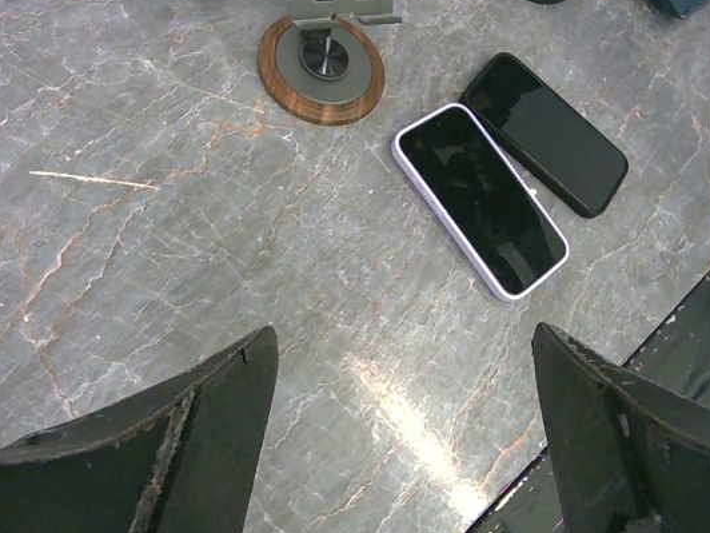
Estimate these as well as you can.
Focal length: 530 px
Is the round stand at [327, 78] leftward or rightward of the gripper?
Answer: left
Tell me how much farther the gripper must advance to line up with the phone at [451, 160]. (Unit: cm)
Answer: 23.1 cm
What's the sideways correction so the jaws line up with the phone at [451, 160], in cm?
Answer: right: 3.3 cm
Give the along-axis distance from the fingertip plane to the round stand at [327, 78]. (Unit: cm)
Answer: 26.3 cm
